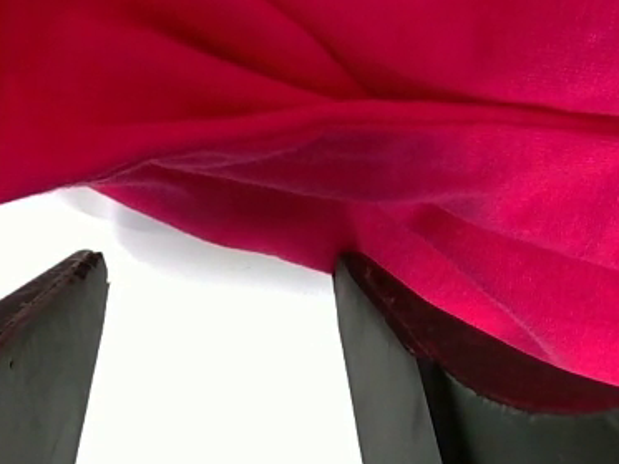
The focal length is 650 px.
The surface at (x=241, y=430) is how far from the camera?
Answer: Approximately 21.7 cm.
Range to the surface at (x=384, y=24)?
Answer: Approximately 10.8 cm.
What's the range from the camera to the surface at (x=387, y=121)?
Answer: Approximately 10.6 cm.
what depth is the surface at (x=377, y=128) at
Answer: Approximately 10.6 cm.
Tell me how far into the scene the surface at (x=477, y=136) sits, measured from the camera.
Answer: Approximately 10.9 cm.
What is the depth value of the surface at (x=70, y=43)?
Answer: Approximately 9.6 cm.
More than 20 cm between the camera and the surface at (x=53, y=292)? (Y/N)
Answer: N.
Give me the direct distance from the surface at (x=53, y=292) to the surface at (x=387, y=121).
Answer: Approximately 6.4 cm.
